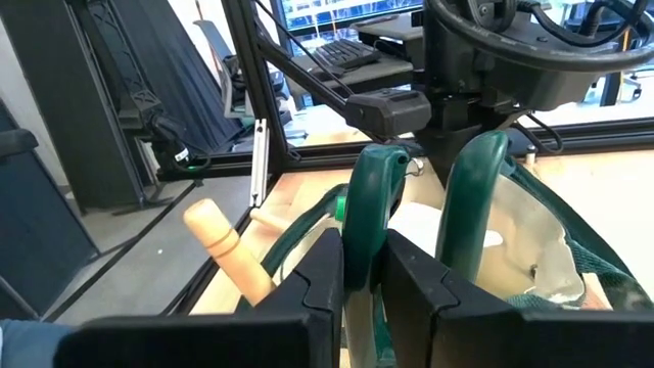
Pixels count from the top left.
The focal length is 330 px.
I'd like the distance from the camera to the green loop handle at (364,204).
About 9 centimeters from the camera.
Is the point at (87,63) in front of the point at (488,150), as seen from the camera? Return a boolean.
False
Tell me the distance from the camera to the point at (148,248).
201 centimeters from the camera.
So how far away from us is the point at (73,57) in this picture?
About 204 centimeters from the camera.
More than 80 centimeters between the camera and the point at (28,295)? Return a boolean.
True
Report the depth value at the point at (356,228).
9 centimeters.
